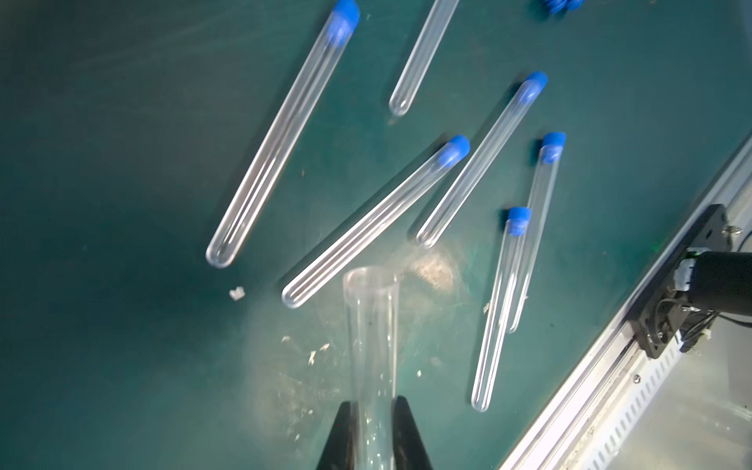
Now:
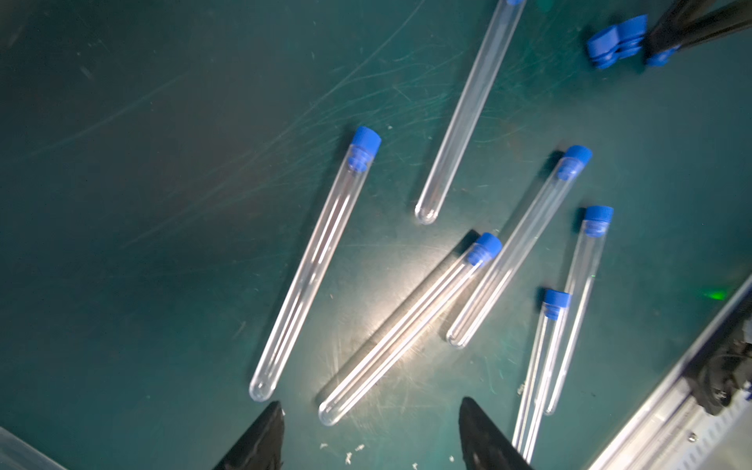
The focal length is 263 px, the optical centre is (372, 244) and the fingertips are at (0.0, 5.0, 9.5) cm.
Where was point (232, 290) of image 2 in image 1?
[197, 141]
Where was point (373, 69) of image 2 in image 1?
out of view
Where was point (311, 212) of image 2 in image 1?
[287, 79]
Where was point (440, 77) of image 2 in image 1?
out of view
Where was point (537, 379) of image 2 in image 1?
[501, 297]
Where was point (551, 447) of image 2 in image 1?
[514, 374]
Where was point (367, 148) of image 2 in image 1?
[347, 18]
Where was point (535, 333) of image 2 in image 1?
[500, 252]
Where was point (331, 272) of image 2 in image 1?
[303, 145]
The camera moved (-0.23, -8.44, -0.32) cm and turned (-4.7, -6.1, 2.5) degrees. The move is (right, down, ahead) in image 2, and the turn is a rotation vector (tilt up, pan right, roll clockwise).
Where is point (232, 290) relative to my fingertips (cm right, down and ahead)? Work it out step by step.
Match in image 1: (197, 141)
Lens distortion: small
Without the rotation = (197, 141) rotated by (4.7, 6.1, -2.5) degrees = (225, 130)
Disparity in y = 130 - 290 = -160 px
Pixels from centre = 130 - 244 = -114 px
Depth = (focal length · move down - pixels from centre · move ahead) / disparity = (263 · (-8.44) - (-114) · (-0.32)) / (-160) = (-2219.72 - 36.48) / (-160) = -2256.2 / (-160) = 14.1 cm
Right of the camera ≈ -7.5 cm
Down from the camera ≈ 2.3 cm
Offset = (right, down, depth) - fingertips = (-7.5, 2.3, 14.1) - (0.0, 5.0, 9.5) = (-7.5, -2.7, 4.6) cm
Would the fingertips close on that exact spot? no
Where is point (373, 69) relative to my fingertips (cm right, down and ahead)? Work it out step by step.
Match in image 1: out of view, so can't triangulate
Estimated depth ≈ 15.3 cm
Right of the camera ≈ 0.0 cm
Down from the camera ≈ -9.6 cm
Offset = (right, down, depth) - fingertips = (0.0, -9.6, 15.3) - (0.0, 5.0, 9.5) = (0.0, -14.6, 5.8) cm
Would the fingertips close on that exact spot? no
